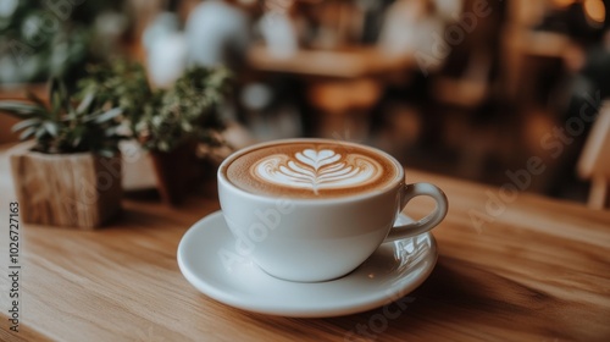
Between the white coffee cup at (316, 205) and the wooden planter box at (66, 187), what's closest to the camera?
The white coffee cup
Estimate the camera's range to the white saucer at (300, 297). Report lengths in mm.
Approximately 446 millimeters
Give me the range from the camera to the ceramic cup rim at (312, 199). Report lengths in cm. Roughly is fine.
Approximately 44 centimeters
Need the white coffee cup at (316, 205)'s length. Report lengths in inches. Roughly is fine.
Approximately 5 inches
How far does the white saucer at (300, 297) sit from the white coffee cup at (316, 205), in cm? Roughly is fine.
Approximately 5 centimeters
